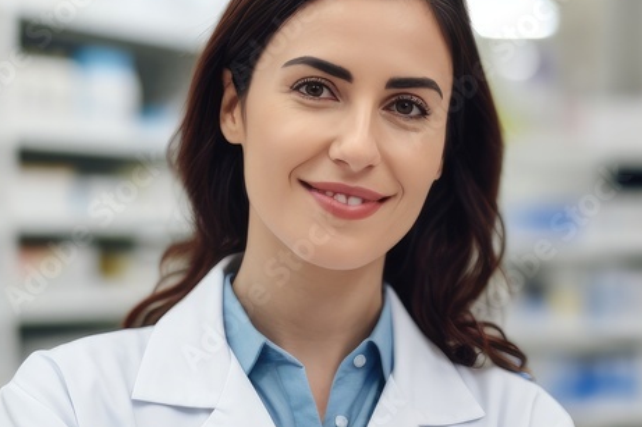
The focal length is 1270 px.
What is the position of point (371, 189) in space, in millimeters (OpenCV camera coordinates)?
(64, -30, 1616)

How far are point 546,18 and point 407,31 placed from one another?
968 centimetres

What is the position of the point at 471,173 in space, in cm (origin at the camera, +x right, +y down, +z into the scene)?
(23, -6, 194)

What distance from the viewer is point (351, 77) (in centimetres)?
162

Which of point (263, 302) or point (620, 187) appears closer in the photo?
point (263, 302)

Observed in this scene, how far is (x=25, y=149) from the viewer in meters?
4.73

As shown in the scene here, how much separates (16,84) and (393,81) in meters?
2.80

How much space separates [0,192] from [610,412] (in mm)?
2636

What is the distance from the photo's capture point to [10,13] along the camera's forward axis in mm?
4132

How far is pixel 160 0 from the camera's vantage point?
16.1 feet

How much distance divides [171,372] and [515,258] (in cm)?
388

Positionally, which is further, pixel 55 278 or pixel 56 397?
pixel 55 278

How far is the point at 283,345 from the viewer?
1.79 meters

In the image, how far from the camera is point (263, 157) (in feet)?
5.38

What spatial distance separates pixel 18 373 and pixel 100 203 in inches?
112

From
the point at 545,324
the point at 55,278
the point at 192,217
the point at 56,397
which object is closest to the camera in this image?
the point at 56,397

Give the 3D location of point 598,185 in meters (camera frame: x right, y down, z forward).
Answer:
(1.19, -0.12, 5.39)

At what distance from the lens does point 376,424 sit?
1.71 m

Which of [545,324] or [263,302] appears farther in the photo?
[545,324]

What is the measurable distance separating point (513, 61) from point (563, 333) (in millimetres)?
2468

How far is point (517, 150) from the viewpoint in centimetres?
554

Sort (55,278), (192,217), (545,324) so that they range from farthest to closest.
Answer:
(545,324) → (55,278) → (192,217)

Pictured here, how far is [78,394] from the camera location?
167cm
